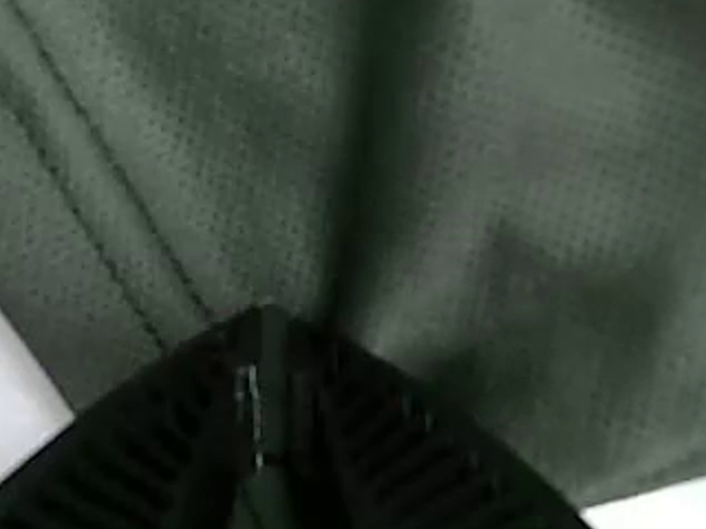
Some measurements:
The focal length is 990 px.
Tell me the distance from the viewpoint to the spot at 338,69. Measure in millimetres. Tell me briefly.
Seen from the camera, the spot at 338,69 lies at a depth of 121 mm.

Tell me the distance from the viewpoint to the spot at 543,170. Measure in millimetres. Tell me briefly.
Seen from the camera, the spot at 543,170 lies at a depth of 123 mm.

Tell me the distance from the viewpoint to the spot at 466,525. Measure in millimetres. Tell me briefly.
Seen from the camera, the spot at 466,525 lies at a depth of 95 mm.

Tell me the distance from the viewpoint to the spot at 168,250. Measure in millimetres. Tell me briefly.
Seen from the camera, the spot at 168,250 lies at a depth of 125 mm.

Tell me the distance from the viewpoint to the spot at 647,380. Measure in millimetres. Tell me briefly.
Seen from the camera, the spot at 647,380 lies at a depth of 123 mm.

